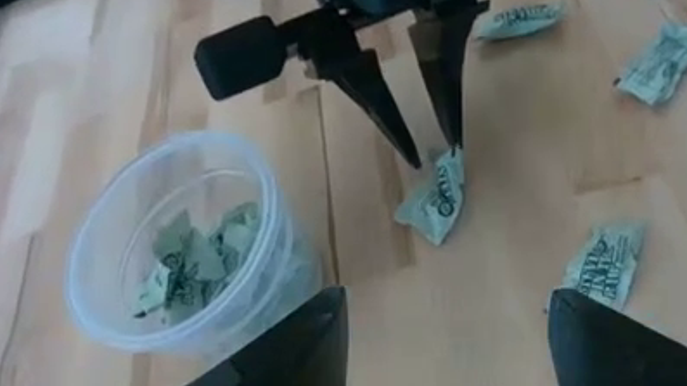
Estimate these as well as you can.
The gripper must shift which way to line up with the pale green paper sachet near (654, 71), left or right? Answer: right
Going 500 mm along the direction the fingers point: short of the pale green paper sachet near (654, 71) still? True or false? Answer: false
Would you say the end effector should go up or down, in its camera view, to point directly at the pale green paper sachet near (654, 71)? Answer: up
